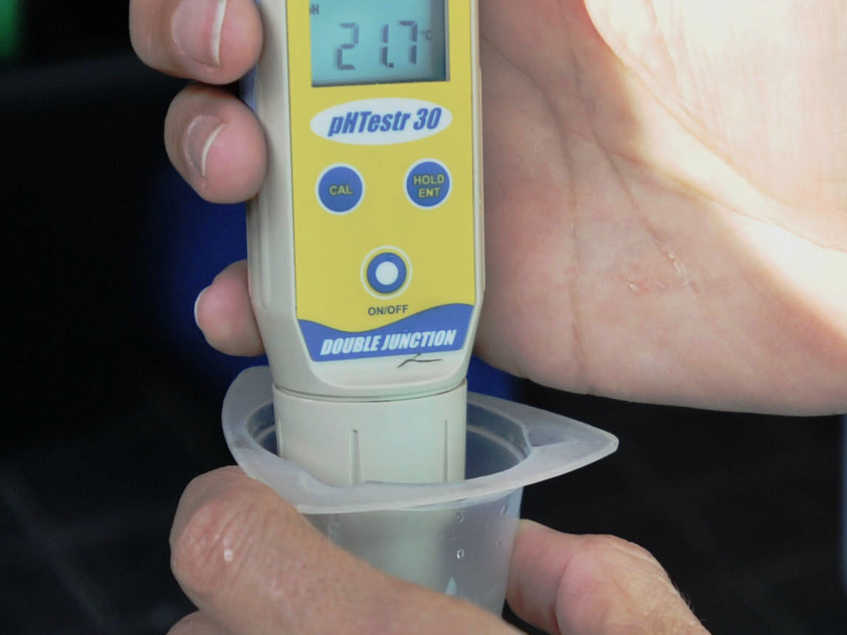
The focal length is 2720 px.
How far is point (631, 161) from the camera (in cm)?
51.8
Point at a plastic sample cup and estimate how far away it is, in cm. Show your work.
Position in the image: (418, 511)
Endpoints: (253, 477), (614, 446)
Apparent size = √((614 - 253)² + (477 - 446)²) = 362 px
Physical size ≈ 5.9 cm
Depth = focal length · physical size / apparent size = 2720 · 5.9 / 362 = 44.3 cm
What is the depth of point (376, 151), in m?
0.437
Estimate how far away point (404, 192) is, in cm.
43.9
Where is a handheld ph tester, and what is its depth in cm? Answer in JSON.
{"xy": [359, 55], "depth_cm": 43.6}
